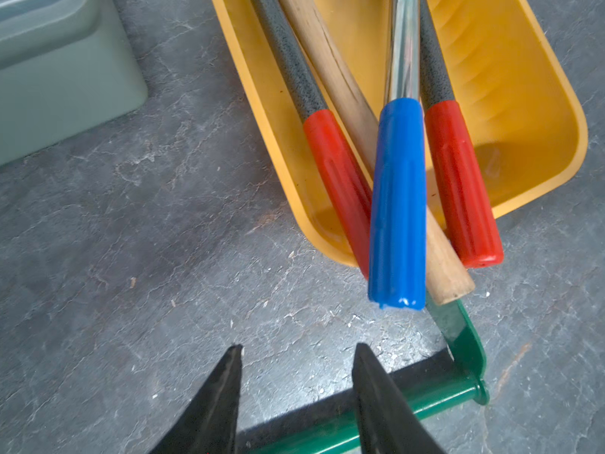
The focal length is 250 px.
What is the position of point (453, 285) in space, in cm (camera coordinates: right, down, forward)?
(8.6, 3.1, 14.9)

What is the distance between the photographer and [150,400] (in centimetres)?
21.0

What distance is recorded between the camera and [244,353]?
22.3cm

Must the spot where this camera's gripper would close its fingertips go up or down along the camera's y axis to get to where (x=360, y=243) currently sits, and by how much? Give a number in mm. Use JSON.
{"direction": "up", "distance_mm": 39}

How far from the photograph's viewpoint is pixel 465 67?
27.2 cm

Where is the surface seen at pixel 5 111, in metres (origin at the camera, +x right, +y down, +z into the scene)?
(-0.205, -0.075, 0.167)

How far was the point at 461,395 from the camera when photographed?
21.3 centimetres

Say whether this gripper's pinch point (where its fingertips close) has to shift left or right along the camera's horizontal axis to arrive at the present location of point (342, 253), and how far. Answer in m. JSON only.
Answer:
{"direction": "right", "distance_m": 0.029}

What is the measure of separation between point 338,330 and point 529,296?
196 millimetres

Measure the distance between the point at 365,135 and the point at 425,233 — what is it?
0.284 ft

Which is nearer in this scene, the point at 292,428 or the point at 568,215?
the point at 292,428

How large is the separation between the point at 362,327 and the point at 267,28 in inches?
10.04

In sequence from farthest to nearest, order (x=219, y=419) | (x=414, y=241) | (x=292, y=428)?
(x=292, y=428) → (x=414, y=241) → (x=219, y=419)

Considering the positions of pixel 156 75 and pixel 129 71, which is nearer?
pixel 129 71

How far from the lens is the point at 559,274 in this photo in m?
0.27

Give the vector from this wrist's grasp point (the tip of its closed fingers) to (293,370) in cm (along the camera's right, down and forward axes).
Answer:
(-0.5, 6.9, 12.8)

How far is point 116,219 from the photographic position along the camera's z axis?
22.5 centimetres

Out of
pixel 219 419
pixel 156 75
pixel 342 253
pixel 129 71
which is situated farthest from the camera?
pixel 156 75

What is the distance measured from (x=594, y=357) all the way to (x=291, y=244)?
0.32m

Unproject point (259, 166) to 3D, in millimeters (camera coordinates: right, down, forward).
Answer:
(-42, -56, 247)

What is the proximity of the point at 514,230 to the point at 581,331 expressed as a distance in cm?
11.1

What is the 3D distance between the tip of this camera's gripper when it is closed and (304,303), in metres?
0.14

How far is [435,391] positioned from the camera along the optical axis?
0.21 metres

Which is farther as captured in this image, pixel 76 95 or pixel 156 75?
pixel 156 75

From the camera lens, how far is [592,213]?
0.28 m

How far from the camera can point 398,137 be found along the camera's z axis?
14.0 cm

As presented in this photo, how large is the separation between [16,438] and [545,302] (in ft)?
1.57
